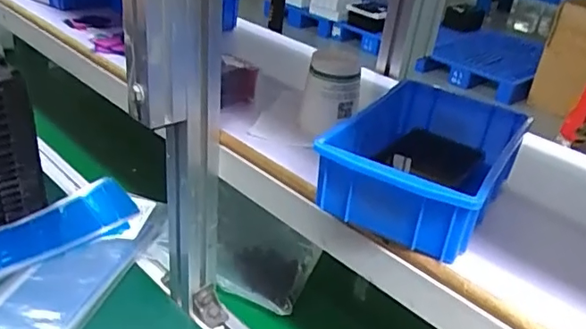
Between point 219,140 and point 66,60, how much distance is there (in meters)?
0.34

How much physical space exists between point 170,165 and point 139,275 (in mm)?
189

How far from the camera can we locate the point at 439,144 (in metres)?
0.54

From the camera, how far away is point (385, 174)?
1.262 ft

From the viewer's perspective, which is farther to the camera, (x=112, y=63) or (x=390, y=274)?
(x=112, y=63)

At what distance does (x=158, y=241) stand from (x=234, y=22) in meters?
0.36

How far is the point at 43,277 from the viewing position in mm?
648

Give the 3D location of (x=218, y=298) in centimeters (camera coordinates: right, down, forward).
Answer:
(-9.0, 16.1, 65.2)

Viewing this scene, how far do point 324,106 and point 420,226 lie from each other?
21.1 centimetres

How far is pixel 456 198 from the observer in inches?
14.53

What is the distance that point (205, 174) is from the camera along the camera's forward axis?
1.926 feet

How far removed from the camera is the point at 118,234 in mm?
731

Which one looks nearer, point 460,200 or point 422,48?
point 460,200

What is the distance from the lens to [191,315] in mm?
638

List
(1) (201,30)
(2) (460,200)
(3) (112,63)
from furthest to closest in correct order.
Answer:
(3) (112,63), (1) (201,30), (2) (460,200)

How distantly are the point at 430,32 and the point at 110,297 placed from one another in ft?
1.78

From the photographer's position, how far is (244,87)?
1.922ft

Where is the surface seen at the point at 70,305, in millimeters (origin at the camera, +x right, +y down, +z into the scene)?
(-256, 161, 622)

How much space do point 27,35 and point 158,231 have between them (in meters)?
0.37

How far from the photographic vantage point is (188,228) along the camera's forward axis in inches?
24.13

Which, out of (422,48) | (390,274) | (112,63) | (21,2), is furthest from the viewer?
(21,2)

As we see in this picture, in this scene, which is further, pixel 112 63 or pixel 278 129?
pixel 112 63

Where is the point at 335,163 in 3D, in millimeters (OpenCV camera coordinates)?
(32, -1, 404)
